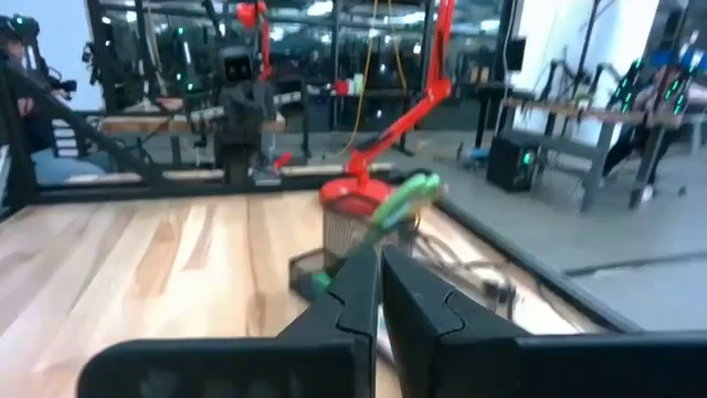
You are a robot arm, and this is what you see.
Tell me how far it is between the spot at pixel <135, 167> and the spot at pixel <111, 112>. Report lengths in cm. Reply in plain English.
Answer:
Just about 132.0cm.
the spot at pixel <329, 42> further than 270cm from cam
Answer:
Yep
I'm trying to tell which is farther from the camera, the spot at pixel <390, 296> or the spot at pixel <135, 167>. Reply in plain English.
Answer:
Farther: the spot at pixel <135, 167>
depth of the spot at pixel <482, 264>
Report lengths in cm. Reply in plain English.
Answer:
49.8cm, roughly.
Depth-wise, the spot at pixel <22, 314> or the spot at pixel <111, 112>: which comes first? Reply in plain English.
Answer:
It's the spot at pixel <22, 314>.
